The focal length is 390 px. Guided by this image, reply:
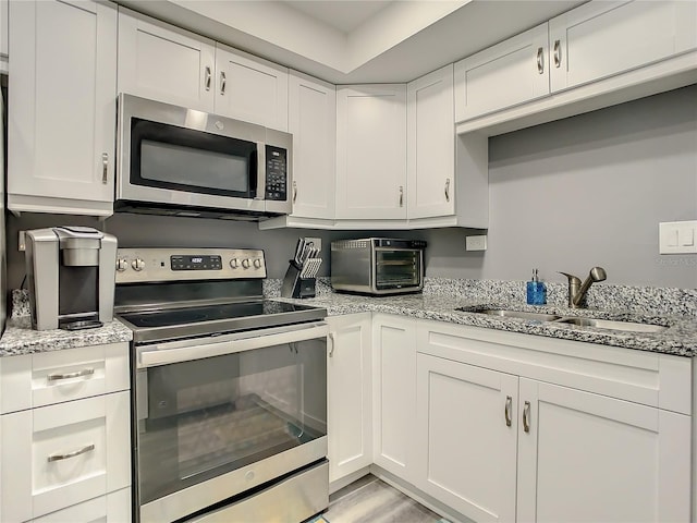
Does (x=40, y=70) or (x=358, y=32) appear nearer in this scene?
(x=40, y=70)

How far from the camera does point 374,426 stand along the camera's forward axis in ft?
6.35

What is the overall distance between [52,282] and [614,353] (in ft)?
5.76

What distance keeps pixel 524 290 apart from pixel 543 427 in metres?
0.84

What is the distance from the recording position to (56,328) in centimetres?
124

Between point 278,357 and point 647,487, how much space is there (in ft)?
4.16

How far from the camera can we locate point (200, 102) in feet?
5.68

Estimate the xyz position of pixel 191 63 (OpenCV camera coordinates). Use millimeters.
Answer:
(-695, -873, 1702)

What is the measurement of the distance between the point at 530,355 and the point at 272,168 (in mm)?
1401

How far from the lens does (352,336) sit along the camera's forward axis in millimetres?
1875

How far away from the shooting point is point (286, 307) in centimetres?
180

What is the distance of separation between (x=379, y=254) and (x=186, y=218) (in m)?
1.05

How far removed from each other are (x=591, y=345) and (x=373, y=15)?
5.87 feet

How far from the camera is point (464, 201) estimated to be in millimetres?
2062

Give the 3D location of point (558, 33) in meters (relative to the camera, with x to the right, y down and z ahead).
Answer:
(0.87, -0.94, 1.59)

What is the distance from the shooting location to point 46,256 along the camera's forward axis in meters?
1.21

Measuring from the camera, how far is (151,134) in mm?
1561

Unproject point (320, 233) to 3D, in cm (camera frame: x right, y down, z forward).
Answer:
(-18, -18, 252)

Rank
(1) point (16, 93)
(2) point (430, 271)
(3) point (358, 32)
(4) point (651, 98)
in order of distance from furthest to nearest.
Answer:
(2) point (430, 271) → (3) point (358, 32) → (4) point (651, 98) → (1) point (16, 93)

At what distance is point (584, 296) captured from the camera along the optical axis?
1742 millimetres

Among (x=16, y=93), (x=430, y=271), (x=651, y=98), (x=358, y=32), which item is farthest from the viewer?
(x=430, y=271)

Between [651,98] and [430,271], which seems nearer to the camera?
[651,98]

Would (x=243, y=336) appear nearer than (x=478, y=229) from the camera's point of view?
Yes
